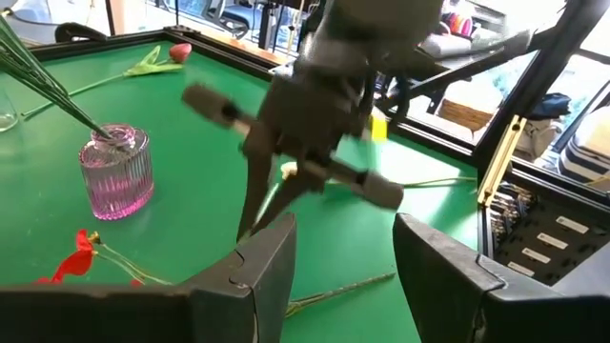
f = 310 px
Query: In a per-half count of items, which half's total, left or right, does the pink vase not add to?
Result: Right.
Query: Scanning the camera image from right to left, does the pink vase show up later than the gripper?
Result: Yes.
